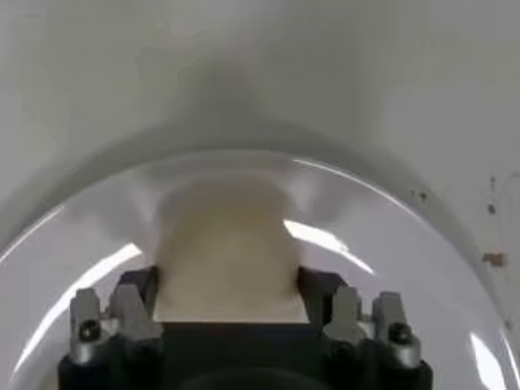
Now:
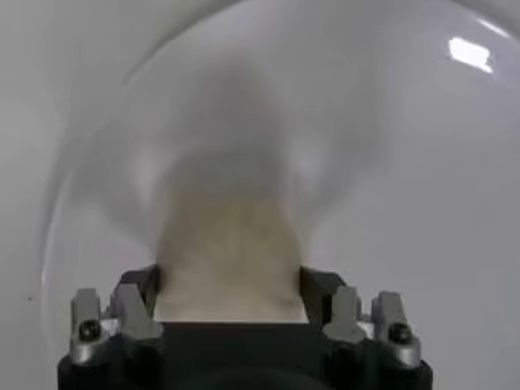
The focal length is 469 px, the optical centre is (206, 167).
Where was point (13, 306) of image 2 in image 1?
out of view
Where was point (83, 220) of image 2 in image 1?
out of view
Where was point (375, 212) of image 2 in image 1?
hidden
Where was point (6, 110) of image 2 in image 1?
out of view
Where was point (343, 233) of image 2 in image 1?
hidden
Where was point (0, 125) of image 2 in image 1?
out of view
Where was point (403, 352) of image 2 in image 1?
on the gripper
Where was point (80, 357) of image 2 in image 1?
on the gripper
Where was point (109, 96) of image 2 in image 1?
out of view
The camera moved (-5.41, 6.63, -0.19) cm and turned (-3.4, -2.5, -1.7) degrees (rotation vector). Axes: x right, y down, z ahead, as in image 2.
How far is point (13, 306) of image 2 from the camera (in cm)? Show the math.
In image 1: out of view, so can't triangulate
Estimated depth ≈ 25.1 cm
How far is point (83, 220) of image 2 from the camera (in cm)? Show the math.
In image 1: out of view, so can't triangulate
Estimated depth ≈ 23.1 cm
